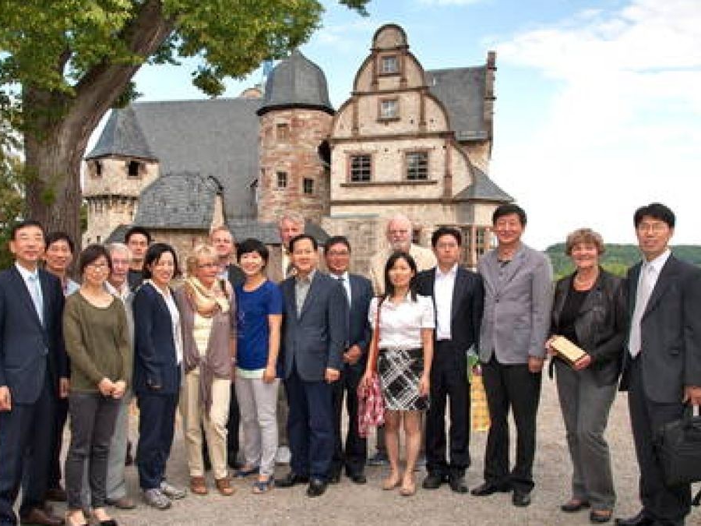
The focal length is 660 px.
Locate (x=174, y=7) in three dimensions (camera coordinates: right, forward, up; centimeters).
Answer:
(-225, 846, 327)

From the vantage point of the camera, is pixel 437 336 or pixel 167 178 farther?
pixel 167 178

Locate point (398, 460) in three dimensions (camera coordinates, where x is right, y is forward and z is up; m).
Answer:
(0.43, 5.93, -1.76)

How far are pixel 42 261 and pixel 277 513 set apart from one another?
3.73 m

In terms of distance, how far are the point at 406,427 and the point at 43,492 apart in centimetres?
284

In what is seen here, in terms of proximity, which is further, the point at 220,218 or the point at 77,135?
the point at 220,218

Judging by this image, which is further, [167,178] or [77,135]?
[167,178]

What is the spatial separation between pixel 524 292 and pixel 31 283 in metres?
3.70

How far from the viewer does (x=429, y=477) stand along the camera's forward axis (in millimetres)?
5725

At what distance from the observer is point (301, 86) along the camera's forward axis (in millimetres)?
29121

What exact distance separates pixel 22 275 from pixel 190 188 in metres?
28.5

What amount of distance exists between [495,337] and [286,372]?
177 centimetres

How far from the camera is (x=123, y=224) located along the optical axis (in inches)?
1410

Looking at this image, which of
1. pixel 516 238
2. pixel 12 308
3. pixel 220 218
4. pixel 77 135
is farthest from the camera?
pixel 220 218

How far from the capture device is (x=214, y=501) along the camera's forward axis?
532cm

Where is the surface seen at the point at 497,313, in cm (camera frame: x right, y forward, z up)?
(118, 536, -41)

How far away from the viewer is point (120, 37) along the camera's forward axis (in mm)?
9347

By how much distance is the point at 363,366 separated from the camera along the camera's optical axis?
19.3 feet

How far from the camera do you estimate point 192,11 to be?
28.5 feet

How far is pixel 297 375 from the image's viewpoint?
5.70 m

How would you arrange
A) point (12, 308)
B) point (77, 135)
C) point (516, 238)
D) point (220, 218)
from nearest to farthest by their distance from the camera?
point (12, 308)
point (516, 238)
point (77, 135)
point (220, 218)

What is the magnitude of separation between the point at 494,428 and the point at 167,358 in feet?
8.88

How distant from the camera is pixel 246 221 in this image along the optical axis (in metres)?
31.5
